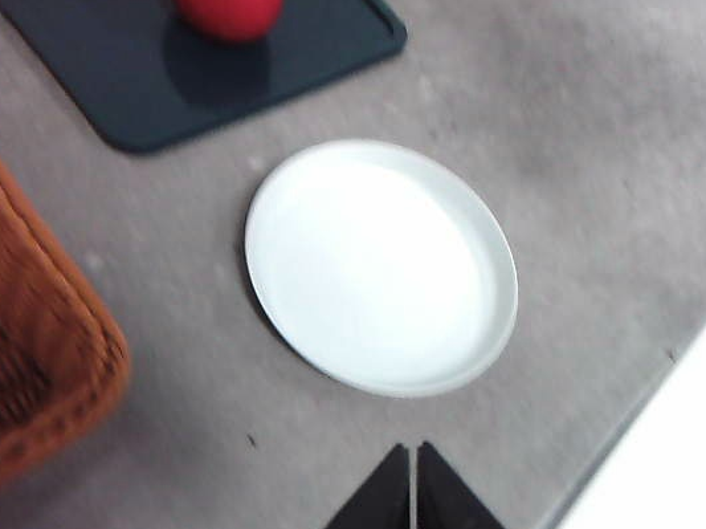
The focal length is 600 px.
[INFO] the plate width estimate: 7.6 inches
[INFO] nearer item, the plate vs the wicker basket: the wicker basket
